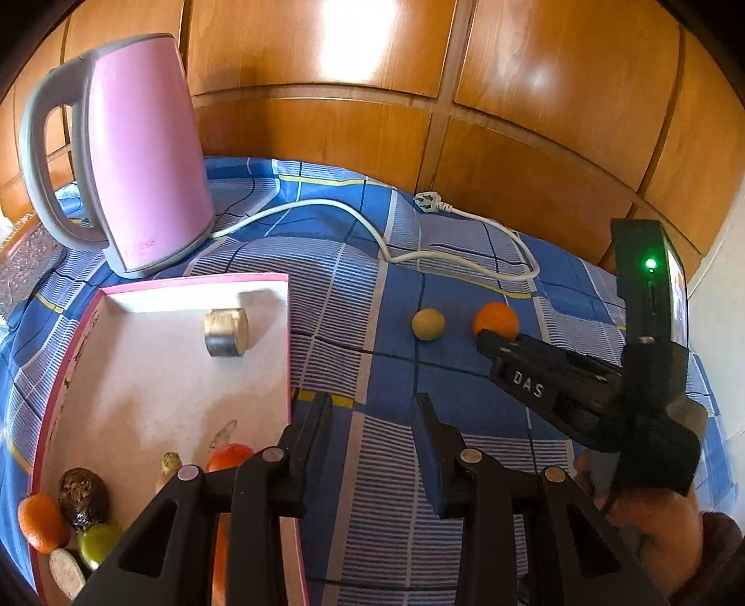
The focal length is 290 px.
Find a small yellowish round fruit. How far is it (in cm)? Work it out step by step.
Pixel: (428, 325)
Opposite edges: (411, 324), (445, 324)
Size in the image = 445 - 411 = 34 px
Physical size ≈ 2.7 cm
Distance from the camera = focal length · physical size / size in the image = 290 · 2.7 / 34 = 23.0 cm
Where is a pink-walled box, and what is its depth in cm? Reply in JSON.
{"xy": [138, 390], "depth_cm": 14.9}
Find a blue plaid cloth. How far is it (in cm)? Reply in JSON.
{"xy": [376, 543], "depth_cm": 12.1}
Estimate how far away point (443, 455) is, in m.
0.08
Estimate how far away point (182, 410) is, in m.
0.15
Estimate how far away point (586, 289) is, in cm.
32.7
